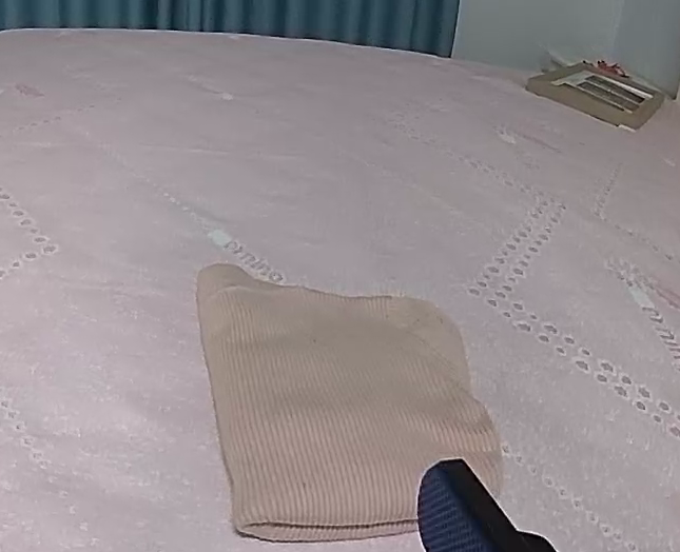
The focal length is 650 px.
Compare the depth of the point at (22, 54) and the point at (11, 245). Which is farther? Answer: The point at (22, 54).
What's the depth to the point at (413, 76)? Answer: About 157.0 centimeters.
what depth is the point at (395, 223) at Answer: About 86.4 centimeters.
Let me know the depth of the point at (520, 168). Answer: About 113.1 centimeters.
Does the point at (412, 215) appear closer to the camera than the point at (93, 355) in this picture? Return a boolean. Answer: False
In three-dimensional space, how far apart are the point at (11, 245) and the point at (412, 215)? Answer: About 52.5 centimeters.
